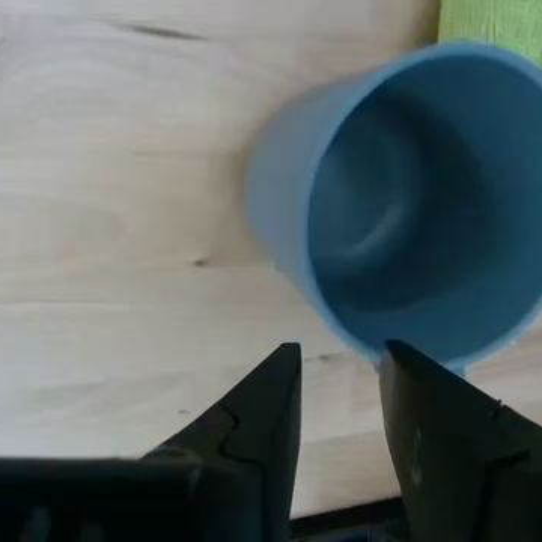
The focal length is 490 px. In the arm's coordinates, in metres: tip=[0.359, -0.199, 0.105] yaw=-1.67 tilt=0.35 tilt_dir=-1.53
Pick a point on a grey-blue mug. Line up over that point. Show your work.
Grey-blue mug: at (419, 167)
Where the gripper would land: (222, 249)
Error right in the picture: about 0.077 m
Error up in the picture: about 0.034 m
Picture right, in the arm's axes = (cos(yaw), sin(yaw)) = (cos(-1.67), sin(-1.67)) = (-0.099, -0.995)
Picture up, in the arm's axes = (-sin(yaw), cos(yaw)) = (0.995, -0.099)
Move = error right * picture right + error up * picture up = 0.077 * (-0.099, -0.995) + 0.034 * (0.995, -0.099) = (0.026, -0.080) m
New position = tip + move = (0.359, -0.199) + (0.026, -0.080) = (0.385, -0.279) m
Length of the move = sqrt(0.026^2 + (-0.080)^2) = 0.084 m
Lined up before the move (within 0.02 m)? 0.084 >= 0.02, so no
